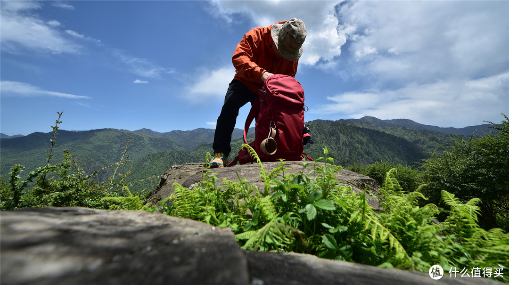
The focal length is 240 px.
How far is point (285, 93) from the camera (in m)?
1.764
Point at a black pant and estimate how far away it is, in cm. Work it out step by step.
Position in the image: (230, 114)
Edges: (217, 152), (242, 83)
Size in the image = √((242 − 217)² + (152 − 83)²) = 73 px
Actual size ≈ 59.6 cm
Depth = focal length × actual size / size in the image = 240 × 59.6 / 73 = 195.9 cm
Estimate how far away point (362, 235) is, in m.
0.743
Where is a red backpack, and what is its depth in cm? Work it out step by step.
Position in the image: (277, 122)
Edges: (267, 160), (288, 76)
Size in the image = √((288 − 267)² + (160 − 76)²) = 87 px
Actual size ≈ 63.8 cm
Depth = focal length × actual size / size in the image = 240 × 63.8 / 87 = 176.0 cm
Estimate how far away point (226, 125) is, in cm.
195.4
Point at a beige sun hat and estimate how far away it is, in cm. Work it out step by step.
Position in the image: (290, 38)
Edges: (288, 20), (291, 60)
Size in the image = √((291 − 288)² + (60 − 20)²) = 40 px
Actual size ≈ 31.2 cm
Depth = focal length × actual size / size in the image = 240 × 31.2 / 40 = 187.2 cm
